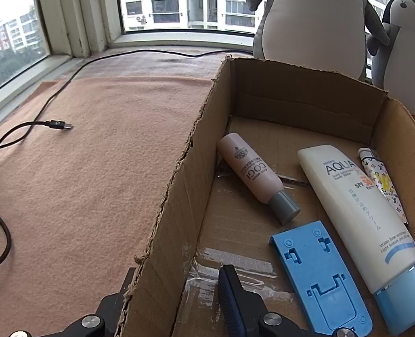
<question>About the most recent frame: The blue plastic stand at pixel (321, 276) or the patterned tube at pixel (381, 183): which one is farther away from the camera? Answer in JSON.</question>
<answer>{"estimate": "patterned tube"}</answer>
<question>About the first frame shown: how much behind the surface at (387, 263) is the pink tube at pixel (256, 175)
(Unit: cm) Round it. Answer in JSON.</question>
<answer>{"estimate_cm": 5}</answer>
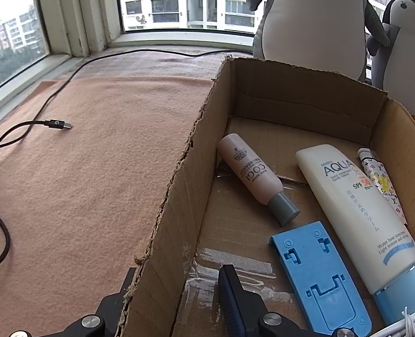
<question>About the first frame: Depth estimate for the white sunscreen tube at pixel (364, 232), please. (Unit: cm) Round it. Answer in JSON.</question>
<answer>{"estimate_cm": 12}</answer>
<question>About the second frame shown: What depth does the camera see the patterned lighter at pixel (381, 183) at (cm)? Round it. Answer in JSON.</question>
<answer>{"estimate_cm": 16}</answer>
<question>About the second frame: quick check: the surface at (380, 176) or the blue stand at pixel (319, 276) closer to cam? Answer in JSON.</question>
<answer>{"estimate": "blue stand at pixel (319, 276)"}</answer>
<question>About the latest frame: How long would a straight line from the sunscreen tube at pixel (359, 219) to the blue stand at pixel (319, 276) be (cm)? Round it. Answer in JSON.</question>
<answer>{"estimate_cm": 4}</answer>
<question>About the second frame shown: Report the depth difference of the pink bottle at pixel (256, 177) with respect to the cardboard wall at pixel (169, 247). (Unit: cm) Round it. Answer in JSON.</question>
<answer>{"estimate_cm": 6}</answer>
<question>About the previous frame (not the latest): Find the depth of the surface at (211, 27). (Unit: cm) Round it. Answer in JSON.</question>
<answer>{"estimate_cm": 44}</answer>
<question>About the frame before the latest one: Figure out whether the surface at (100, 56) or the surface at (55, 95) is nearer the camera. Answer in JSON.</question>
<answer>{"estimate": "surface at (55, 95)"}</answer>
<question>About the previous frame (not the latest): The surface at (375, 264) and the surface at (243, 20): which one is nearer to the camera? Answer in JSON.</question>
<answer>{"estimate": "surface at (375, 264)"}</answer>
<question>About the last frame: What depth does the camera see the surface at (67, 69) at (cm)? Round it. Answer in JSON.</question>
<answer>{"estimate_cm": 38}</answer>
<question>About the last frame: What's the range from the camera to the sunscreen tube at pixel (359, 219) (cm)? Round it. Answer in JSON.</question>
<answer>{"estimate_cm": 12}</answer>
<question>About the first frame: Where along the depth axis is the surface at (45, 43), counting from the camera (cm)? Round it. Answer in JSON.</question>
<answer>{"estimate_cm": 38}</answer>
